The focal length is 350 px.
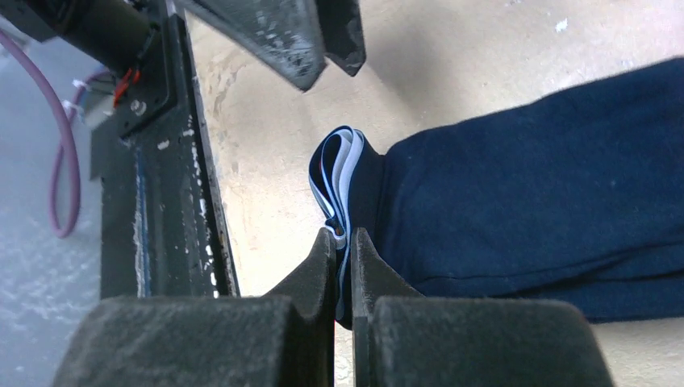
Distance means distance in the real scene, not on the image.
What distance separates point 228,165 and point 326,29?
0.422 ft

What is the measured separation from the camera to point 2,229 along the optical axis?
0.383 m

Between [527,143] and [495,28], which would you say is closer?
[527,143]

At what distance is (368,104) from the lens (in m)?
0.219

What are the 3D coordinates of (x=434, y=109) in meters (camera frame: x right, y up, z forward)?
(0.048, 0.051, 0.196)

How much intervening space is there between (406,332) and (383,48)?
0.736ft

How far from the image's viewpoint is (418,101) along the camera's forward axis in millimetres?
203

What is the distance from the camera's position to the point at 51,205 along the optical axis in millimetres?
348

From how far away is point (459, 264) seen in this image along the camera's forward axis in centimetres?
14.9

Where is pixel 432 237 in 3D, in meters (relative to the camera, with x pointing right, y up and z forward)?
(0.038, -0.017, 0.160)

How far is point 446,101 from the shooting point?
0.639 ft

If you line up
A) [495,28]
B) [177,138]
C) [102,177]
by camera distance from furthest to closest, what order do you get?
1. [102,177]
2. [177,138]
3. [495,28]

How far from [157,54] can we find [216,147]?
0.143 meters

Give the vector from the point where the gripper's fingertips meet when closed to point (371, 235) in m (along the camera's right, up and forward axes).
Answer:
(0.012, -0.001, 0.011)

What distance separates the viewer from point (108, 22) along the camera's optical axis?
0.309 meters

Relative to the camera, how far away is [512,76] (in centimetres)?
18.1

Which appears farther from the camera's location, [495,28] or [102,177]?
[102,177]

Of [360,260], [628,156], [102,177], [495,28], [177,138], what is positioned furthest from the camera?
[102,177]

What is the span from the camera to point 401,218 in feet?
0.552

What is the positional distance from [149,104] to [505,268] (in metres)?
0.320

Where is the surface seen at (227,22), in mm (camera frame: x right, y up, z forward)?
(-40, 58, 114)

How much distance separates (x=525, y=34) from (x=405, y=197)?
0.111m

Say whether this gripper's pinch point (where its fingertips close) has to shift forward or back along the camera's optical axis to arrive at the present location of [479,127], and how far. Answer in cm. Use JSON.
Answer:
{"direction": "forward", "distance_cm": 2.1}

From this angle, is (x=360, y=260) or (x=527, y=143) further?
(x=527, y=143)

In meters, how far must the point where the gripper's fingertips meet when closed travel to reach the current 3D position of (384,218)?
0.028

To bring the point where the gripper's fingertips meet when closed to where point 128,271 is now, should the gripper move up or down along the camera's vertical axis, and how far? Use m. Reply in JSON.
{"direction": "down", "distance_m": 0.039}

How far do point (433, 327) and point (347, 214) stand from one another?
0.108 meters
